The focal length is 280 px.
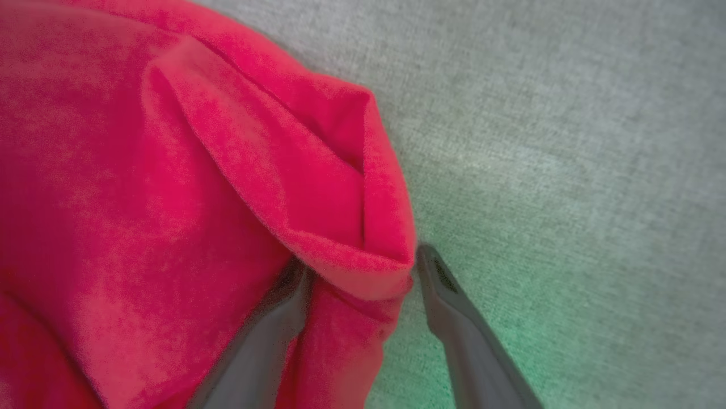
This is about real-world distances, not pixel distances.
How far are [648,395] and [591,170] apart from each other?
0.076 meters

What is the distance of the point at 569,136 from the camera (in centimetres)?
8.0

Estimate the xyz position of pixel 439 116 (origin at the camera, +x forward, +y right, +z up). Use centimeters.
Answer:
(8.4, 2.3, 2.6)

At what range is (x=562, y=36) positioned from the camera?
7.8 cm

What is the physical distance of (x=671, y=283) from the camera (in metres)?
0.081

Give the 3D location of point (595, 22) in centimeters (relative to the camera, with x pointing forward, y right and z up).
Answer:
(7.7, 6.8, 5.3)

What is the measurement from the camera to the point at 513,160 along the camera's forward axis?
3.26 inches

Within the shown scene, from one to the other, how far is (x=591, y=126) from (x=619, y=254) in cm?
3.9

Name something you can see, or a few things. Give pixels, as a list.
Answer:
- green glow (510,335)

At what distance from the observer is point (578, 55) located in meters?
0.078

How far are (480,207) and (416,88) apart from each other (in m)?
0.041

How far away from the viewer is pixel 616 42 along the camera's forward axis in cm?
7.7

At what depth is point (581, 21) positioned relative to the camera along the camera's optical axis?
0.077 meters

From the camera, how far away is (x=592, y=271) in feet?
0.273
